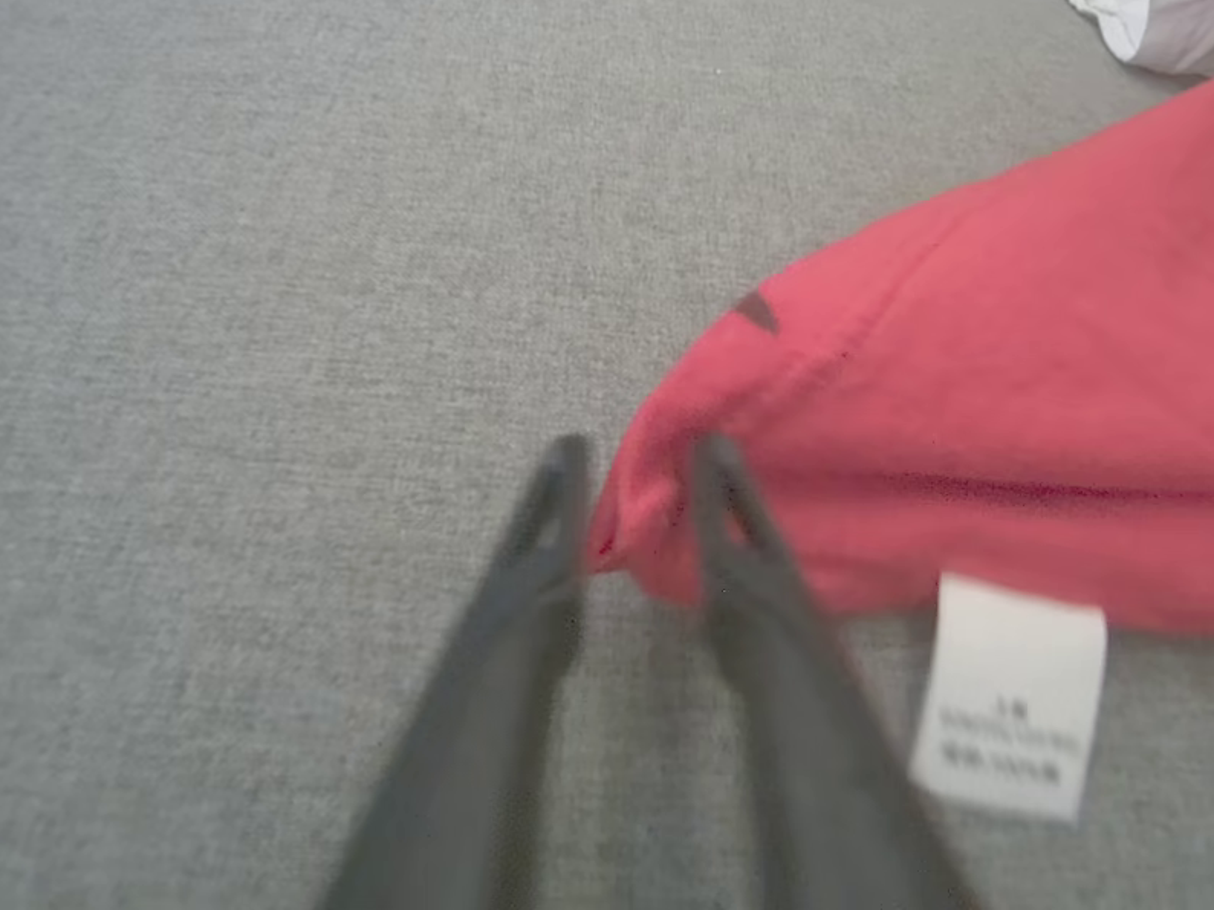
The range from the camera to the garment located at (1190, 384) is 123 mm.
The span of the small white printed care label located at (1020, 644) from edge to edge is 28 mm.
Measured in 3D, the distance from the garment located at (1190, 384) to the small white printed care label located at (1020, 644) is 53 mm.
